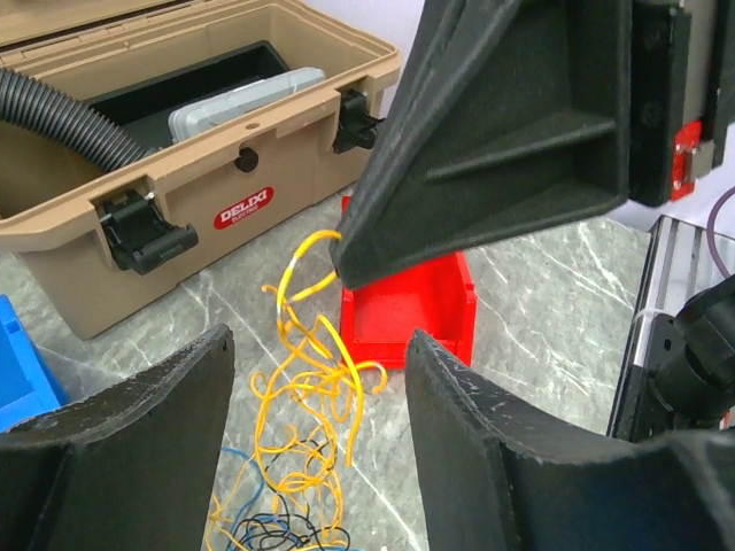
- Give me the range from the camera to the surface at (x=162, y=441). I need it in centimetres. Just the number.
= 8.6
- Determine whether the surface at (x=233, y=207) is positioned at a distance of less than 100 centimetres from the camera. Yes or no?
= yes
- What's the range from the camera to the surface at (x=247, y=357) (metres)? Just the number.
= 0.478
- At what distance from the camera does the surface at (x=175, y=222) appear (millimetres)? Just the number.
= 448
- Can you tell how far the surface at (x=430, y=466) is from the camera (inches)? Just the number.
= 4.2
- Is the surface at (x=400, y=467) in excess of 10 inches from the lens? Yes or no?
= yes
